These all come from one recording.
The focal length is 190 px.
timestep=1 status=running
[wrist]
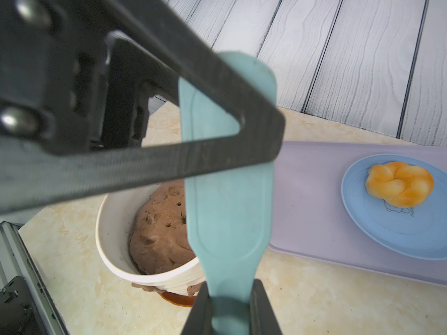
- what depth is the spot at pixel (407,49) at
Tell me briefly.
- 44.9 cm or so.
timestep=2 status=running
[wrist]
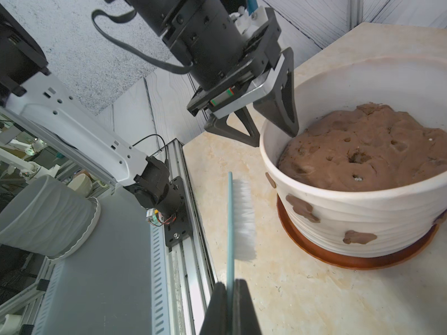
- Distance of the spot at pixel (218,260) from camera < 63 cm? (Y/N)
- Y
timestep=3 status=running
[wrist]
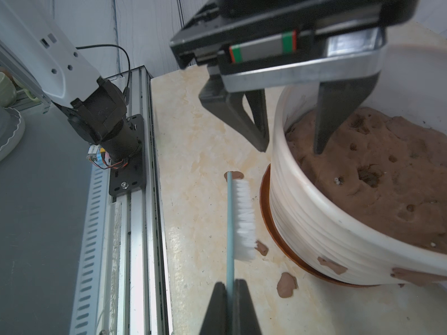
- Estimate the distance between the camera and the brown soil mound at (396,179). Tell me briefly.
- 17.0 cm, roughly.
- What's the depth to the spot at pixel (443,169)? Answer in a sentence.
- Its depth is about 16.6 cm.
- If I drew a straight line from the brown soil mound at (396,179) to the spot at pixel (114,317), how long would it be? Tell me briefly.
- ~37.4 cm
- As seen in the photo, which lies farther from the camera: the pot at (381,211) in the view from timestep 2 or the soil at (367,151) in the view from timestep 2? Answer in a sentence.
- It would be the soil.
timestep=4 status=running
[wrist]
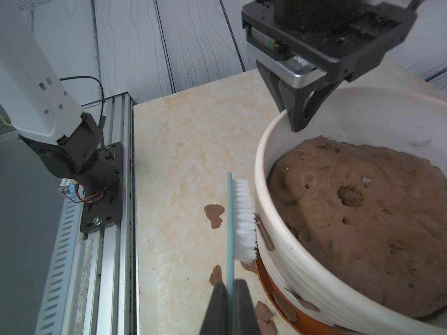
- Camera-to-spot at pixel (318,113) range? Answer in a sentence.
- The depth is 20.4 cm.
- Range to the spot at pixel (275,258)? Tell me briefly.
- Approximately 14.2 cm.
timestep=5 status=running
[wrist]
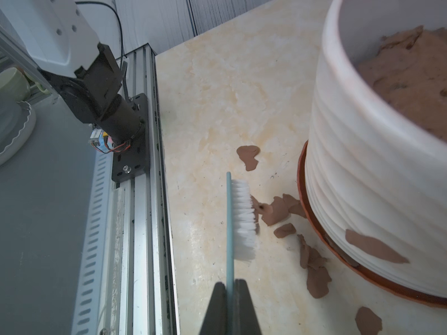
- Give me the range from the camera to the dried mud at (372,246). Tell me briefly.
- About 12.0 cm.
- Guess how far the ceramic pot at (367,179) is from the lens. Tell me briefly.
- 8.9 cm or so.
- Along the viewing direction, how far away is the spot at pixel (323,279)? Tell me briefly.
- Around 18.6 cm.
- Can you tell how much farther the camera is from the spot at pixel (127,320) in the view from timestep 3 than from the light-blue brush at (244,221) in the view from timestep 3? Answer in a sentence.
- The gap is 14.2 cm.
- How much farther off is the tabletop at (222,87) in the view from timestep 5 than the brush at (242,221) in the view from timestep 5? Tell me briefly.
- Something like 26.4 cm.
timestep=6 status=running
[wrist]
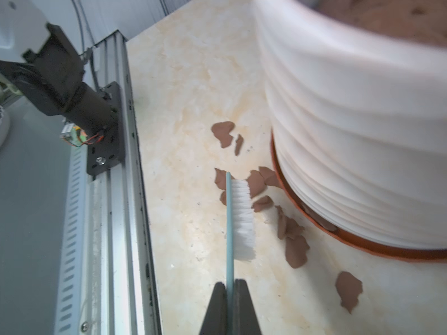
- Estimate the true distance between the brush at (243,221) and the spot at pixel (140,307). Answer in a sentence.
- I'd say 18.6 cm.
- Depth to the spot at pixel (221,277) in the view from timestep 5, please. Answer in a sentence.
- The camera is 21.6 cm from the spot at pixel (221,277) in the view from timestep 5.
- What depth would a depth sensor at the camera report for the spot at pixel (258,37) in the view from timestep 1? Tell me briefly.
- Close to 58.9 cm.
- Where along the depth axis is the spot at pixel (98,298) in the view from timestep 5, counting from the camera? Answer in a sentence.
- Its depth is about 24.4 cm.
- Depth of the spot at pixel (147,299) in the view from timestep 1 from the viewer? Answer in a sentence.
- It's roughly 34.1 cm from the lens.
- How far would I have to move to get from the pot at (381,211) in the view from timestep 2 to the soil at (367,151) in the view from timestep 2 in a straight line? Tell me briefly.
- About 9.8 cm apart.
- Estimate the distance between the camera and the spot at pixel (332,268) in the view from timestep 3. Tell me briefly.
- Maybe 16.5 cm.
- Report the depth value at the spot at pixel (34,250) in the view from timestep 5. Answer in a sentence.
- The depth is 31.2 cm.
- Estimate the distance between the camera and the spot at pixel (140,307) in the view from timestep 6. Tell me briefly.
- 20.7 cm, roughly.
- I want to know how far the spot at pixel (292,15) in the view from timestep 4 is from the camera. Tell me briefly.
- About 12.6 cm from the camera.
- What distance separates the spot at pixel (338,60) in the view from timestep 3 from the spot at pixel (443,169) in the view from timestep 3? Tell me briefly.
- Straight line: 18.0 cm.
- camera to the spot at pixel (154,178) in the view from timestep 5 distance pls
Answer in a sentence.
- It's about 31.2 cm away.
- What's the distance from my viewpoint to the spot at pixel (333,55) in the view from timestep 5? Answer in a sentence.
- I'd say 8.6 cm.
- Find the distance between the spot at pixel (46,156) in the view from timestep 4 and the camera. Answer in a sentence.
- The depth is 27.0 cm.
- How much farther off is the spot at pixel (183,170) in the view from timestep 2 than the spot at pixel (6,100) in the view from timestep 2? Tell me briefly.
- Around 31.2 cm, I think.
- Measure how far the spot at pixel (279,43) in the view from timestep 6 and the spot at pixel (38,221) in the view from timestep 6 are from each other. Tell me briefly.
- Looks like 43.8 cm.
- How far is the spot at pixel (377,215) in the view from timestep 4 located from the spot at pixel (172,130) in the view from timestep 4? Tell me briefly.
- About 41.2 cm, straight-line.
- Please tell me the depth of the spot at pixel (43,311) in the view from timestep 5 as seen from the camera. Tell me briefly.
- 25.7 cm.
